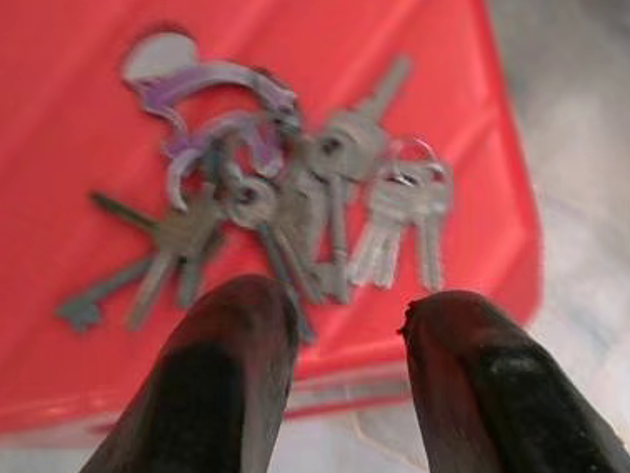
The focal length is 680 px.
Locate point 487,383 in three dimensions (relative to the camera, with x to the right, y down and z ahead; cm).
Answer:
(1.7, 1.5, 6.5)

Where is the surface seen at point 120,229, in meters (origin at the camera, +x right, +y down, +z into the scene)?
(-0.070, -0.002, 0.244)

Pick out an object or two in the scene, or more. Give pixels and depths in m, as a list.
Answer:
- keys [270, 204]: 0.231 m
- red stool [4, 129]: 0.258 m

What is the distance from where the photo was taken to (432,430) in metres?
0.085

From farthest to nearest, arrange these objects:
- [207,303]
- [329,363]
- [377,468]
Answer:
[377,468] > [329,363] > [207,303]

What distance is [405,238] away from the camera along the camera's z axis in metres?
0.230

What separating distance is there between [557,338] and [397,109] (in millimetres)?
483

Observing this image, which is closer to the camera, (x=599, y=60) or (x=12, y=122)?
(x=12, y=122)

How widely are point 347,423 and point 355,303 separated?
17.66 inches

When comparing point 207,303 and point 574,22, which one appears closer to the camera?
point 207,303

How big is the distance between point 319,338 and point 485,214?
73mm

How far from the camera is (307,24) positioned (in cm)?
25.6

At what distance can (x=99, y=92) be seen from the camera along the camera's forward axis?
0.258 metres

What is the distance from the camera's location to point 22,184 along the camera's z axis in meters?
0.253

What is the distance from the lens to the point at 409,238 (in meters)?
0.230

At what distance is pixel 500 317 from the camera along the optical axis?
0.080 m

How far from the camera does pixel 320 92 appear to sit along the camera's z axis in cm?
24.8

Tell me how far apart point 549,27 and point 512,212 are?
558 millimetres
